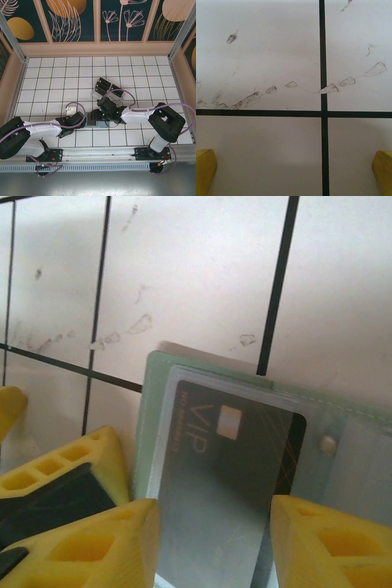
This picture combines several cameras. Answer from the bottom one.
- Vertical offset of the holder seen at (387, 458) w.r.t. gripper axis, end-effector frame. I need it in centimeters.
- 1.3 centimetres up relative to the gripper axis.
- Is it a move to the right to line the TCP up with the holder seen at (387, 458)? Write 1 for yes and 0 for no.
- 1
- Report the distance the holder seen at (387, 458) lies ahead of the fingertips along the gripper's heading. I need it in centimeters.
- 1.0 centimetres more.
